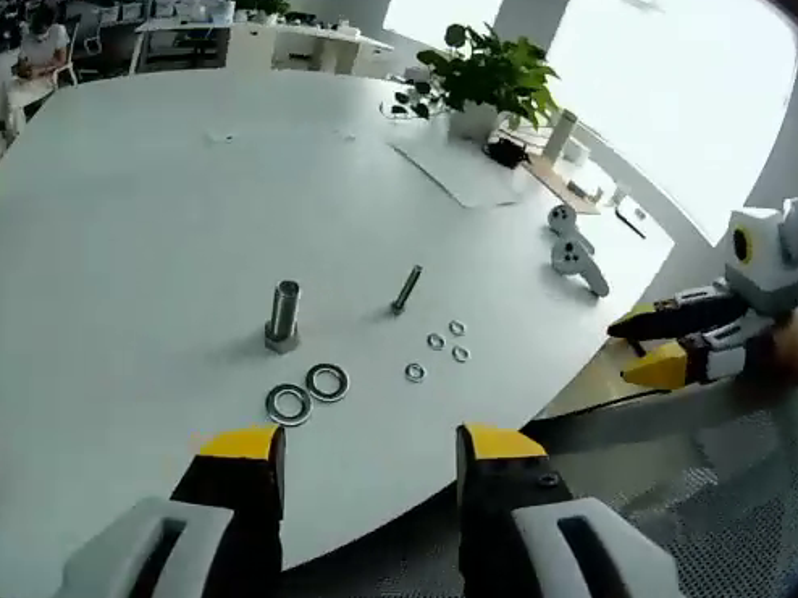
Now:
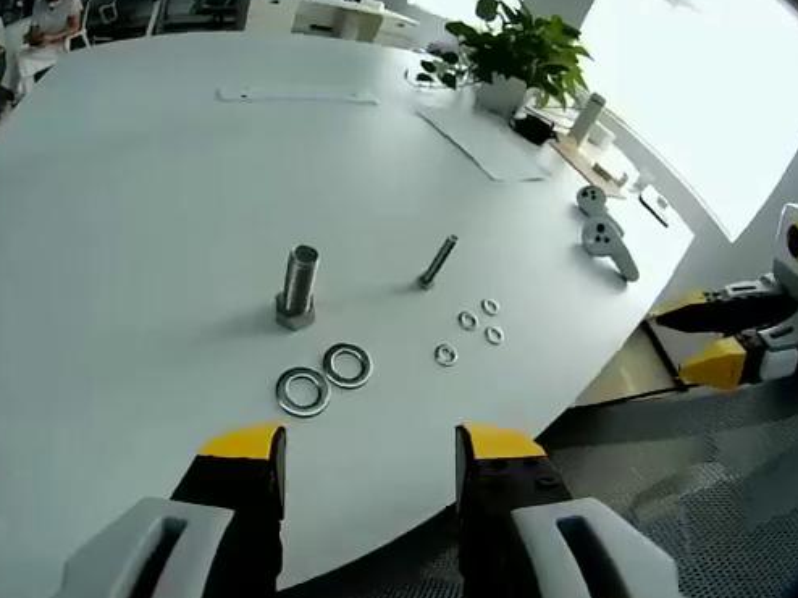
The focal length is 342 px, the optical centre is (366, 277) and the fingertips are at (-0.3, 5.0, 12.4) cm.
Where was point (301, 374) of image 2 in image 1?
[287, 390]
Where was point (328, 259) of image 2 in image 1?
[309, 289]
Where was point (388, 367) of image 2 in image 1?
[364, 384]
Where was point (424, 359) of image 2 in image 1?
[395, 376]
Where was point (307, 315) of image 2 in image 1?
[292, 340]
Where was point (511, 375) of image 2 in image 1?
[476, 389]
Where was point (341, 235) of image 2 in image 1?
[321, 268]
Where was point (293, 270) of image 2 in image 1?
[278, 302]
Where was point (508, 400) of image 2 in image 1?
[473, 411]
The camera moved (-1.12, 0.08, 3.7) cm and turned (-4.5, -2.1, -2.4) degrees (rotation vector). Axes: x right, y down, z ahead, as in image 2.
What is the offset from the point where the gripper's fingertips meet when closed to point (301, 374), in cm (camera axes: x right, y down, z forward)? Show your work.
In image 1: (287, 390)
Lens distortion: too large to triangulate
Depth by eye ≈ 22.7 cm
Right of the camera ≈ -4.5 cm
Down from the camera ≈ 6.7 cm
From the fingertips = (right, down, depth) - fingertips = (-4.5, 6.7, 22.7) - (-0.3, 5.0, 12.4) = (-4.2, 1.7, 10.3) cm
Would the fingertips close on that exact spot? no
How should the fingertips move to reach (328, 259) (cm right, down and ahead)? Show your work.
In image 1: (309, 289)
Lens distortion: small
Without the rotation = (309, 289) rotated by (4.5, 2.1, 2.4) degrees = (322, 260)
Parallax in x = 322 - 328 = -6 px, too small to triangulate
Depth by eye ≈ 30.4 cm
Right of the camera = (x - centre x) × depth / focal length = (328 - 366) × 30.4 / 342 = -3.4 cm
Down from the camera = (y - centre y) × depth / focal length = (259 - 277) × 30.4 / 342 = -1.6 cm
From the fingertips = (right, down, depth) - fingertips = (-3.4, -1.6, 30.4) - (-0.3, 5.0, 12.4) = (-3.1, -6.6, 18.0) cm
Would the fingertips close on that exact spot? no
